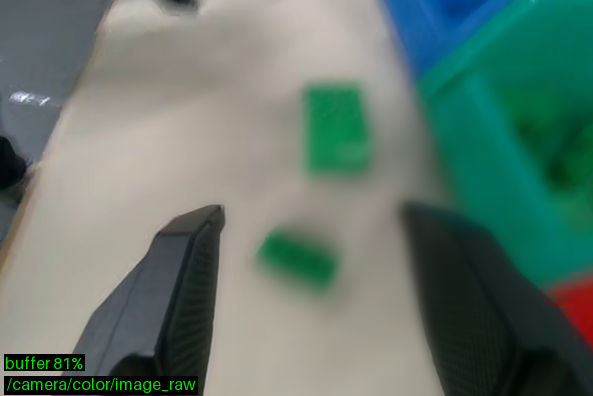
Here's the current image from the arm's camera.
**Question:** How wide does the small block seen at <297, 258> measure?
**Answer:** 1.5 centimetres.

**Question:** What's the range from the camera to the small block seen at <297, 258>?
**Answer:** 17.6 centimetres.

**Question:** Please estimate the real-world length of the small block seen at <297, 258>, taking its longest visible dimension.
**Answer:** 3.2 centimetres.

